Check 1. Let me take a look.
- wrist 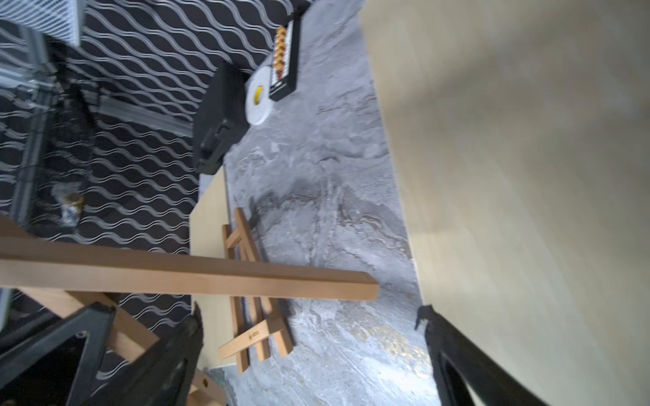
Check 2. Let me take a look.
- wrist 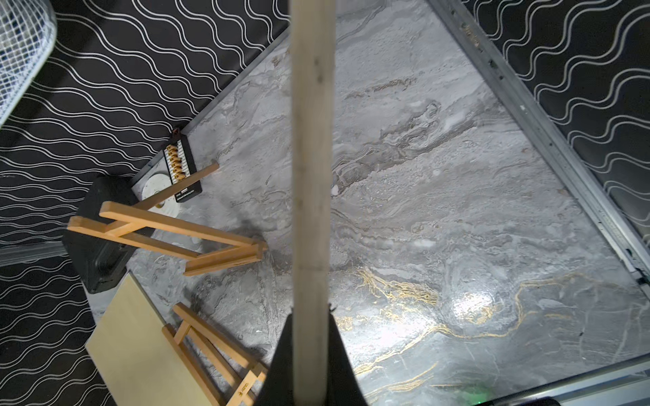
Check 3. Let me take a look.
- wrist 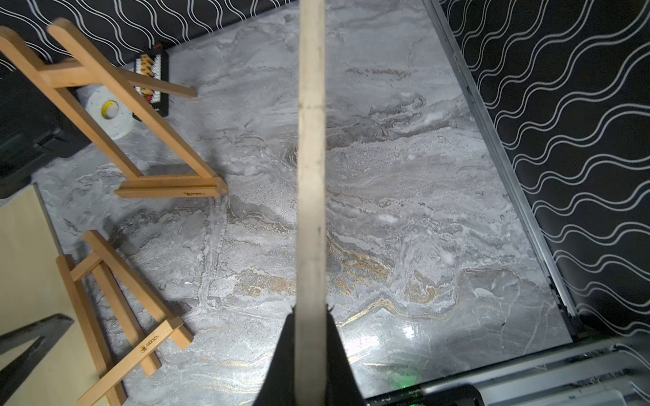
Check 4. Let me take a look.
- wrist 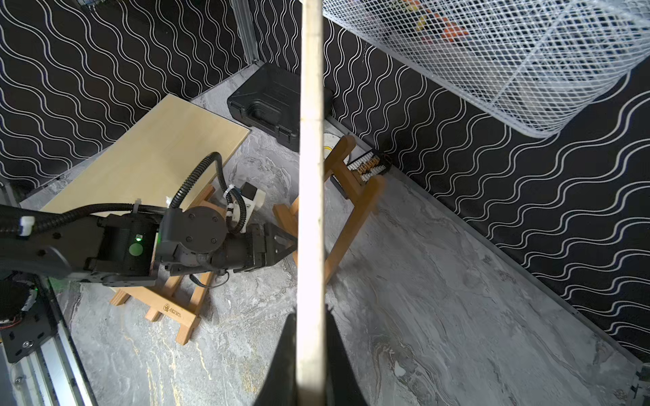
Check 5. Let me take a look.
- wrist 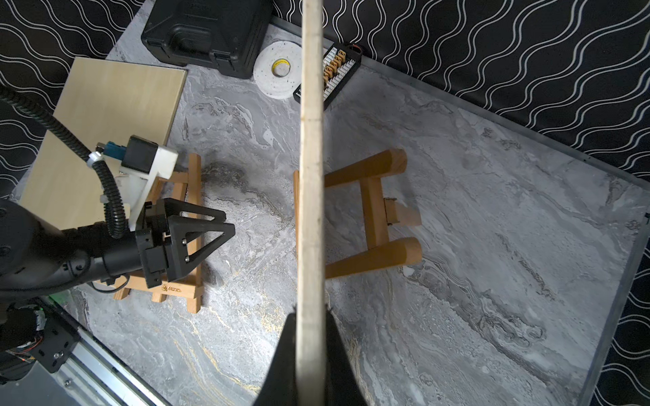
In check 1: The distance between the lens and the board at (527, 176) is 0.179m.
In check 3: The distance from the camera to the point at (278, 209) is 0.427m.
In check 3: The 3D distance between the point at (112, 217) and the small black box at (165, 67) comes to 0.315m.
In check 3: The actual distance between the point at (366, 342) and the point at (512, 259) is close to 0.274m.
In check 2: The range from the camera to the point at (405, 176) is 0.399m.
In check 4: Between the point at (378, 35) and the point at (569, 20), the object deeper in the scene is the point at (378, 35).
